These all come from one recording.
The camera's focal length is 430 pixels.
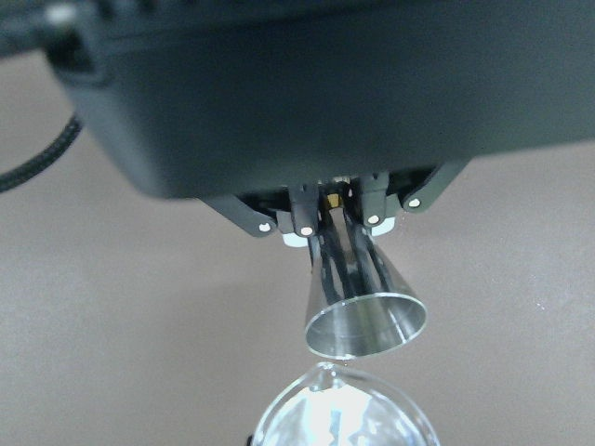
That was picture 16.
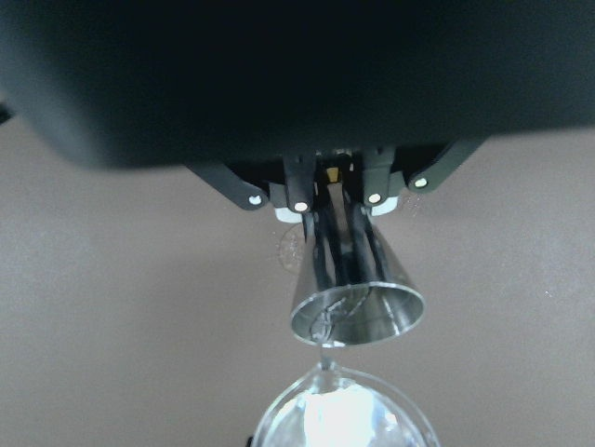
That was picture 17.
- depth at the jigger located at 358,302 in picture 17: 18.0cm
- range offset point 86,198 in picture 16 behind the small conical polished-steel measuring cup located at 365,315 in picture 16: 15.3cm
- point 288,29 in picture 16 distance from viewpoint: 5.7cm
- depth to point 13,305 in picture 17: 34.8cm
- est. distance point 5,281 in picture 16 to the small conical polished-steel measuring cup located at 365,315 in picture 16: 30.8cm
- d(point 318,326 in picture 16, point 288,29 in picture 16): 13.8cm
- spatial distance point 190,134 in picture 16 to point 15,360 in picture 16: 38.1cm
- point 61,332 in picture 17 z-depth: 35.3cm
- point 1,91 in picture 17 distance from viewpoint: 6.3cm
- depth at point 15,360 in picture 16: 35.1cm
